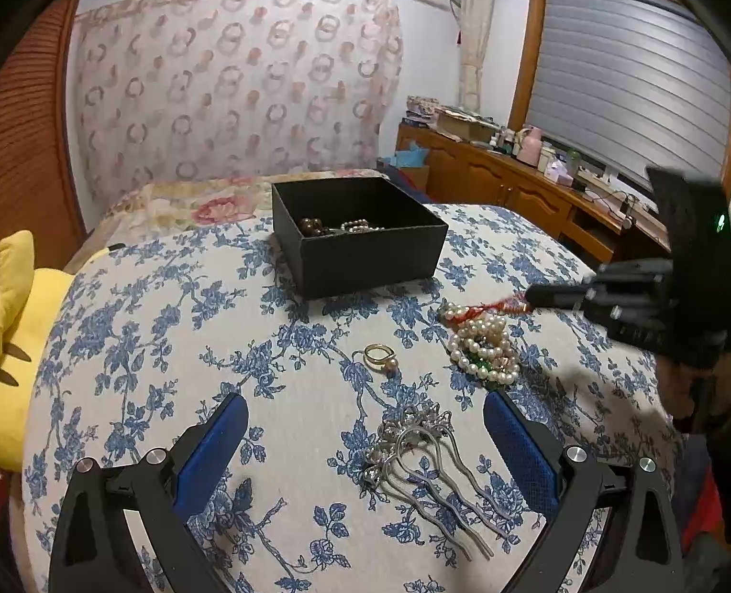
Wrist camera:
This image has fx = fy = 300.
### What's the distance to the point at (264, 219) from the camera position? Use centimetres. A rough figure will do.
The depth is 33 centimetres.

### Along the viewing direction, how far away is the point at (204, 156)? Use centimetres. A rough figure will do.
Depth: 161 centimetres.

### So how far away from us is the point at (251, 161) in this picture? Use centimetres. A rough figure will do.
Somewhere near 179 centimetres.

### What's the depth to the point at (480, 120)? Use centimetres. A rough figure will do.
Looks like 151 centimetres.

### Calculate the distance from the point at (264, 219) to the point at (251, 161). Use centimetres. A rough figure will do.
Roughly 181 centimetres.

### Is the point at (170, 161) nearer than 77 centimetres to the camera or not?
no

